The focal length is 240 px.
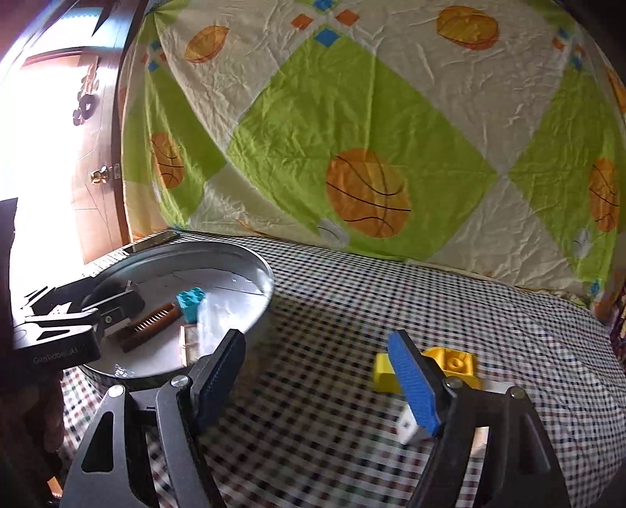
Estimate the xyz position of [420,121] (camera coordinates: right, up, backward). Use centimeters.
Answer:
(17.0, 24.0, -31.1)

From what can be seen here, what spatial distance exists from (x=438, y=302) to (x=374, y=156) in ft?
0.842

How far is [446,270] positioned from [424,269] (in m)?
0.045

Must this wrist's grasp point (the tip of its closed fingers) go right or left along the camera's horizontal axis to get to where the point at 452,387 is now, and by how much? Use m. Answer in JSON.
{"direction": "right", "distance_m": 0.046}

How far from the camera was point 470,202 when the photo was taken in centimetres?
33.8

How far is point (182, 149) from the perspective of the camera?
0.475 m

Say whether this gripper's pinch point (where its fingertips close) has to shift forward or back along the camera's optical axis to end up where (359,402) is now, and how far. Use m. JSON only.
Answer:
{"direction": "forward", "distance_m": 0.057}

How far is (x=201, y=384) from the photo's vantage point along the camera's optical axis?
69 millimetres

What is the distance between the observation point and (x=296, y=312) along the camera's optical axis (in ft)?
1.002

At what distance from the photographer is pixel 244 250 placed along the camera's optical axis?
0.309 meters

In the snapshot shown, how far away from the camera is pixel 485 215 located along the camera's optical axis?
33.7 cm

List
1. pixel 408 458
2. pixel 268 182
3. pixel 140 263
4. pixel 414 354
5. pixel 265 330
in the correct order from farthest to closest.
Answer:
pixel 268 182 > pixel 140 263 > pixel 265 330 > pixel 408 458 > pixel 414 354

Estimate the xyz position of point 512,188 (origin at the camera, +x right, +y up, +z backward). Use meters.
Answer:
(0.342, 0.141, -0.296)

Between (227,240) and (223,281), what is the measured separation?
22.9 centimetres

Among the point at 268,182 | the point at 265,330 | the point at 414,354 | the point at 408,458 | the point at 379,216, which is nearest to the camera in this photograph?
the point at 414,354

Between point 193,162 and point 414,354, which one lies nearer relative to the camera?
point 414,354

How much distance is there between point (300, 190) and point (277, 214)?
84mm

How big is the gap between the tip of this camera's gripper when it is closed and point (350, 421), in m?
0.101

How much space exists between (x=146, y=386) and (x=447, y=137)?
480 millimetres

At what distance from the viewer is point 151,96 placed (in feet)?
1.373

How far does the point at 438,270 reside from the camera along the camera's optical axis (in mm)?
423

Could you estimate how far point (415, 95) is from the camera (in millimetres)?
293

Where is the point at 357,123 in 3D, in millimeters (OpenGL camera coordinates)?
(69, 244, -345)

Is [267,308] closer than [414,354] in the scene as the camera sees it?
No

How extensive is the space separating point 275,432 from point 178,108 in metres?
0.679

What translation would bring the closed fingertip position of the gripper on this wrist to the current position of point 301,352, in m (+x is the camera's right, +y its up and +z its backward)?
(-0.017, -0.051, -0.113)
